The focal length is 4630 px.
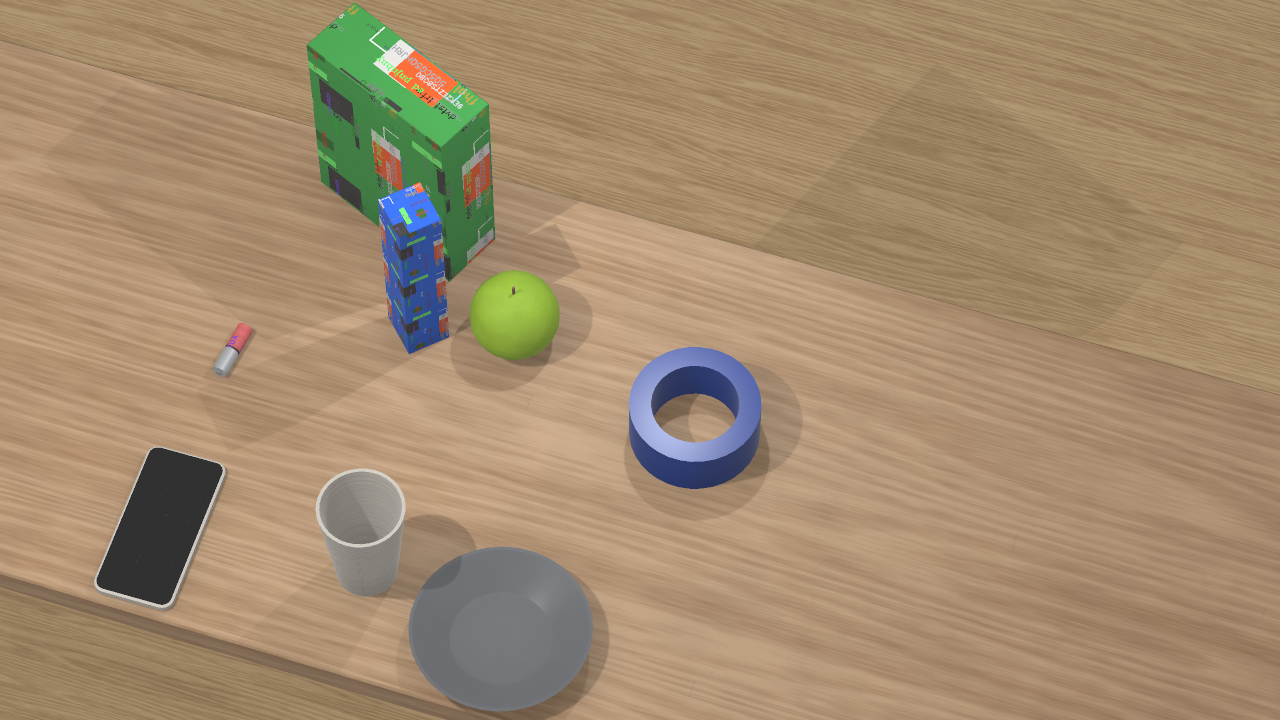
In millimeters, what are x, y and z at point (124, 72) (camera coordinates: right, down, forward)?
(-591, -329, 5308)

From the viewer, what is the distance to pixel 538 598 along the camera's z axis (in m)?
3.935

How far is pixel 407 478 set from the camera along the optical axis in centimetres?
400.1

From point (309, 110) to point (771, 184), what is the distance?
53.5 centimetres

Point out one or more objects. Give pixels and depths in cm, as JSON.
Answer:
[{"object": "box", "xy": [401, 131], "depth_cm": 394.8}]

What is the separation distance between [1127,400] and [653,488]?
0.423 metres

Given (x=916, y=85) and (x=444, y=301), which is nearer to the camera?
(x=444, y=301)

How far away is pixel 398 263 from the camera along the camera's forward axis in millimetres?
3944

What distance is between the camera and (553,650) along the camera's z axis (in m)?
3.911

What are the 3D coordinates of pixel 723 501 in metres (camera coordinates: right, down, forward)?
(0.072, 0.122, 3.990)

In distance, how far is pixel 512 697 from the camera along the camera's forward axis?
12.726 feet

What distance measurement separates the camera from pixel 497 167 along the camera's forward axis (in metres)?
5.243

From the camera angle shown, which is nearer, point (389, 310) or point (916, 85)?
point (389, 310)

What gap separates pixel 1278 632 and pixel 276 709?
1349 mm

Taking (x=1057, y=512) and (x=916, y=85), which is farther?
(x=916, y=85)

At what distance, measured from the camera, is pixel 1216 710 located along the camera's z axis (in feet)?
12.761

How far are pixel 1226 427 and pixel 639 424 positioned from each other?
51.3 centimetres

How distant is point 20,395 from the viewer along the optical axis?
159.14 inches
